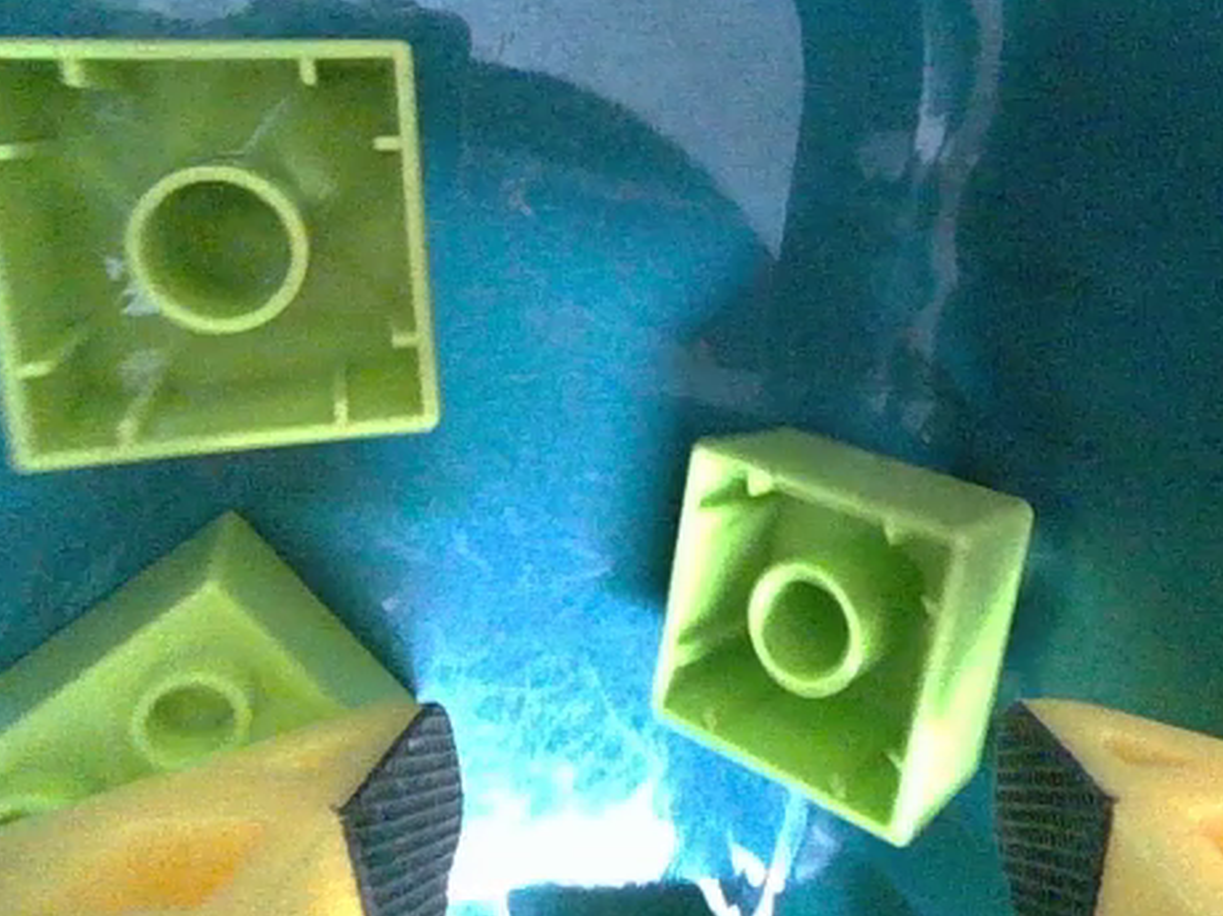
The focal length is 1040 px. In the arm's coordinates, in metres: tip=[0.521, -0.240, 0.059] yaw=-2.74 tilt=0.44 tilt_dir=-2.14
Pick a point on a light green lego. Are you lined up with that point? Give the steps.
Light green lego: pixel (839, 627)
Going straight down, the gripper lands at: (656, 648)
Offset right in the image ≈ 0.019 m
Offset up in the image ≈ 0.002 m
Image right, in the arm's axes = (cos(yaw), sin(yaw)) = (cos(-2.74), sin(-2.74)) = (-0.920, -0.391)
Image up, in the arm's axes = (-sin(yaw), cos(yaw)) = (0.391, -0.920)
Move = offset right × image right + offset up × image up = 0.019 × (-0.920, -0.391) + 0.002 × (0.391, -0.920) = (-0.017, -0.009) m
Goal = tip + move = (0.521, -0.240) + (-0.017, -0.009) = (0.504, -0.249) m
Distance to move = √((-0.017)² + (-0.009)²) = 0.019 m
Lined up (within 0.02 m)? 0.019 < 0.02, so yes
